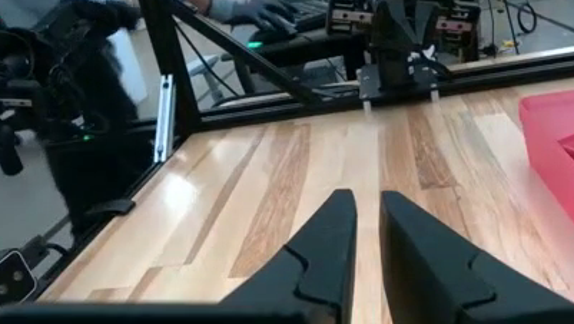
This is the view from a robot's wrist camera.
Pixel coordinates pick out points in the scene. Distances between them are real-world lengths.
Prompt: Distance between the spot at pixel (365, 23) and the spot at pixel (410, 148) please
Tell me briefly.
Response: Straight line: 16.4 cm.

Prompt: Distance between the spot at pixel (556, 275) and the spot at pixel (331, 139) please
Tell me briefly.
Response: Straight line: 37.7 cm.

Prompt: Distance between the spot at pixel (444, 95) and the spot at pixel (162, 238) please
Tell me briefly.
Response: Straight line: 48.1 cm.

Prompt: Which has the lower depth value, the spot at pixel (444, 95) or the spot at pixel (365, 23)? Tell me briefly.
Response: The spot at pixel (365, 23) is nearer the lens.

